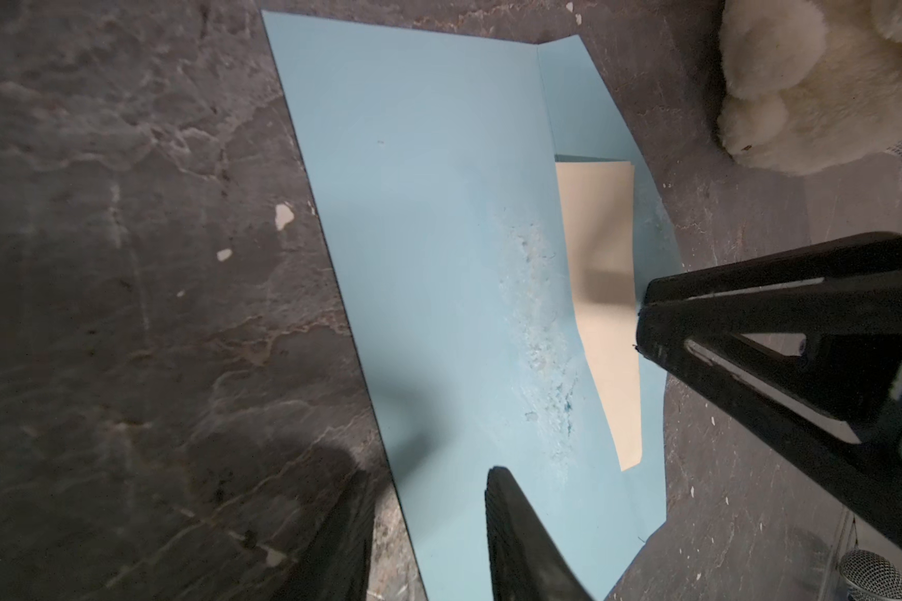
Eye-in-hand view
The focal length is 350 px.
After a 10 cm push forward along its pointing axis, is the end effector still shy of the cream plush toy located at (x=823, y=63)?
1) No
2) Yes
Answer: 2)
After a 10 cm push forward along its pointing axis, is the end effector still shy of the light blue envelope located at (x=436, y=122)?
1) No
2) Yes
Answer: 1)
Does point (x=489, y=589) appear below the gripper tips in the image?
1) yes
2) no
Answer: 1)
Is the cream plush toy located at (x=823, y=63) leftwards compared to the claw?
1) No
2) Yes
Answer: 1)
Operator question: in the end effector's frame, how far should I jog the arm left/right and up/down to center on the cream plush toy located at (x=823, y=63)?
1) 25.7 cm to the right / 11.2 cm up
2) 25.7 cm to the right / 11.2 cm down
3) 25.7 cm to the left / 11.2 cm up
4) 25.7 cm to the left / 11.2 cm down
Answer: 1)
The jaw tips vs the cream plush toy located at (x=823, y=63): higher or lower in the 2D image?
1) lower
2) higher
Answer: 1)
